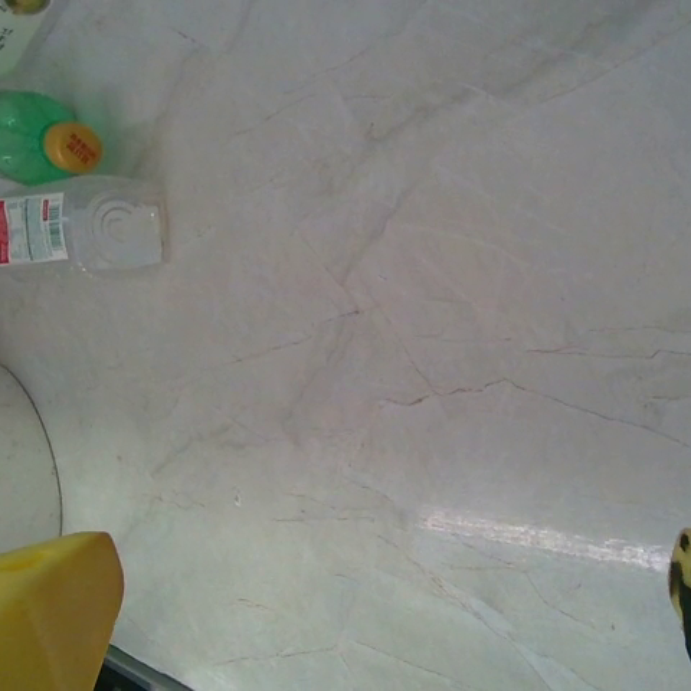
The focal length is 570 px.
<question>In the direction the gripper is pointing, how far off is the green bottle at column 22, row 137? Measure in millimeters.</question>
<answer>roughly 311 millimeters</answer>
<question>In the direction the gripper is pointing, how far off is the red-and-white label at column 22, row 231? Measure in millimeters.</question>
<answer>roughly 275 millimeters</answer>
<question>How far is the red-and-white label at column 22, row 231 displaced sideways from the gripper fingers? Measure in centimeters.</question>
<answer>22.8 centimeters to the left</answer>
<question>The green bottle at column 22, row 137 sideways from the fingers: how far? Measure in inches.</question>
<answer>9.2 inches to the left</answer>
